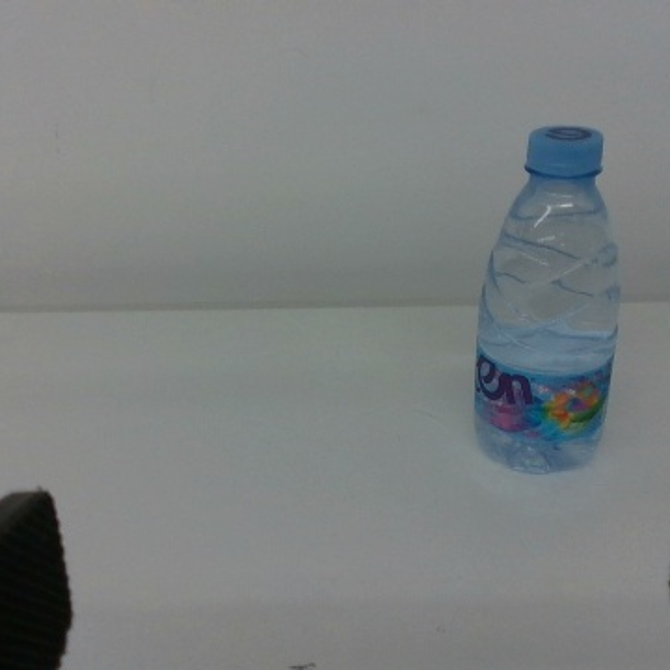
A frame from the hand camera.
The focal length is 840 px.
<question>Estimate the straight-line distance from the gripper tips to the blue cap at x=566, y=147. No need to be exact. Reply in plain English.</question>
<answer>approx 28 cm</answer>
